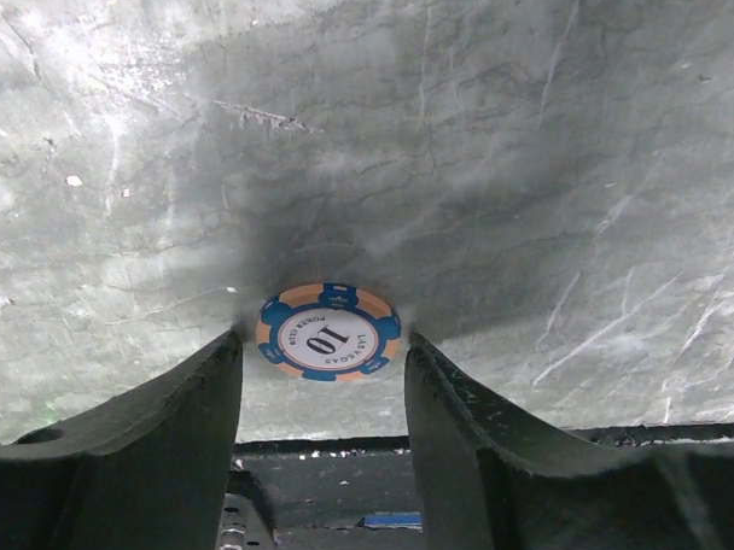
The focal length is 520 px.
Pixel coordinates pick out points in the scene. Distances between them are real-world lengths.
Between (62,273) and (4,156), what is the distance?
0.113 ft

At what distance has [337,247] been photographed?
12.5cm

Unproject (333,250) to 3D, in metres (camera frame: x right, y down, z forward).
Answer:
(-0.008, -0.006, 0.125)

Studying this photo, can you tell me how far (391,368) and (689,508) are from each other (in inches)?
5.03

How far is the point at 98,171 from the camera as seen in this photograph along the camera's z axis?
10.8cm

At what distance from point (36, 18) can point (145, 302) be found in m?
0.072

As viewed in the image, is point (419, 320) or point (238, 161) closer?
point (238, 161)

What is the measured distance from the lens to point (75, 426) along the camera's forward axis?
0.257 feet

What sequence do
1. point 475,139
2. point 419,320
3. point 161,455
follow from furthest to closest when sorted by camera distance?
1. point 419,320
2. point 475,139
3. point 161,455

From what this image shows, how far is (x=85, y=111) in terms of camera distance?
98mm

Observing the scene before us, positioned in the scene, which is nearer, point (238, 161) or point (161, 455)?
point (161, 455)

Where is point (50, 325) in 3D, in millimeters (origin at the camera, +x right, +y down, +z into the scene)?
(-90, 14, 143)

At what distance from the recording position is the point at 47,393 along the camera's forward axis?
6.63 inches

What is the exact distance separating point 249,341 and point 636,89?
4.42 inches

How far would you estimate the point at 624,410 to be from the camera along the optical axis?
0.587 ft

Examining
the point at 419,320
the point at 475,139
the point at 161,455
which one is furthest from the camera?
the point at 419,320

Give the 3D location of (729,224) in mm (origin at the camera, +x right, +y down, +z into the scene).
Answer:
(83, -11, 122)

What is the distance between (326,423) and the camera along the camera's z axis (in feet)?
0.600

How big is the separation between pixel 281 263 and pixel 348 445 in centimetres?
9.5

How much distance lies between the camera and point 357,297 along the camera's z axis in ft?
0.441

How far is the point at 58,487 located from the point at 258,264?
81 mm

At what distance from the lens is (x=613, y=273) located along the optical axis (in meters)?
0.132

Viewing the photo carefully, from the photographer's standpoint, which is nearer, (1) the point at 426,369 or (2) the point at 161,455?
(2) the point at 161,455
